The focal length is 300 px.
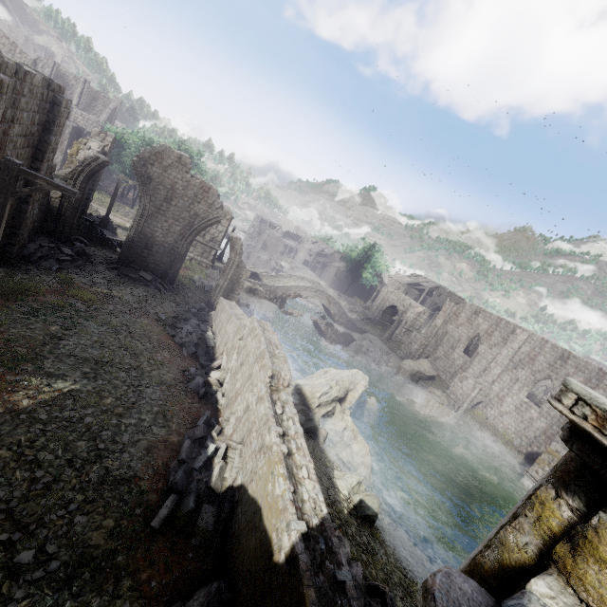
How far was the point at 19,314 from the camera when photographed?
32.7 ft

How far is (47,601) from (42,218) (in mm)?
16788

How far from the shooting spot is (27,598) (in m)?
4.31

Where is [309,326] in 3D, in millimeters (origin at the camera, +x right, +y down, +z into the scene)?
(795, 2996, 39125)

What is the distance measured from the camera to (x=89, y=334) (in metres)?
10.7

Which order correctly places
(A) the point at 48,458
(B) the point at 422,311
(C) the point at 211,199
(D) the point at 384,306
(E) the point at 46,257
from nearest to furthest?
(A) the point at 48,458 → (E) the point at 46,257 → (C) the point at 211,199 → (B) the point at 422,311 → (D) the point at 384,306

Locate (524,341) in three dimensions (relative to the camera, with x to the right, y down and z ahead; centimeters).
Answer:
(2226, 388, 3064)

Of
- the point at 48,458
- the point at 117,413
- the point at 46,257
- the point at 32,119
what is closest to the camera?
the point at 48,458

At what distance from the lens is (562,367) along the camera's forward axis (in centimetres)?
2733

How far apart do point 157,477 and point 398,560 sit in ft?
28.6

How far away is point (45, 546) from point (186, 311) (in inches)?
527

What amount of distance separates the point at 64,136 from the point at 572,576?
143ft

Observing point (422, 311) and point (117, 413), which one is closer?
point (117, 413)

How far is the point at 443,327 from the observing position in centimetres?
3953

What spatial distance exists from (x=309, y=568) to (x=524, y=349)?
3439cm

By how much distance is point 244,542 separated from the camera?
5.59 metres

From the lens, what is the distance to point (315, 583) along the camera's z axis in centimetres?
415

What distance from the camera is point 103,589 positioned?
4.77 metres

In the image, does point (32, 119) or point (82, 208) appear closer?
point (32, 119)

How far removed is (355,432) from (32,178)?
1651 cm

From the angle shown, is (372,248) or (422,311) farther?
(372,248)

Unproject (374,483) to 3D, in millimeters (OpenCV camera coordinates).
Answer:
(3567, 9072, 15320)

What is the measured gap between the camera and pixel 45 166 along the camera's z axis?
39.4ft
